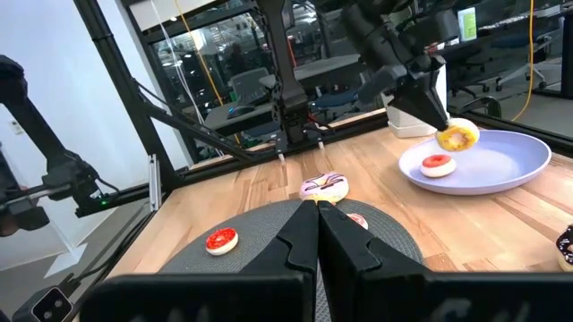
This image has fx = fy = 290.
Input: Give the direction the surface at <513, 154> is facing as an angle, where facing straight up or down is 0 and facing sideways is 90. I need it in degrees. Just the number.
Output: 25
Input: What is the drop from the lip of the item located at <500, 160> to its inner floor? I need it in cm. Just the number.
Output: 2.2
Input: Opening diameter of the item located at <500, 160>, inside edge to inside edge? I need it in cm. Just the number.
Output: 17.6
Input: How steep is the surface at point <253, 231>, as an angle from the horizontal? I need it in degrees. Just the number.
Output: 1
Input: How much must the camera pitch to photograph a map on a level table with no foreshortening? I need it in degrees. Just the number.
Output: 70
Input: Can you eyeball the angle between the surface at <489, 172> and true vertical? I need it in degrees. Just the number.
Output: 88
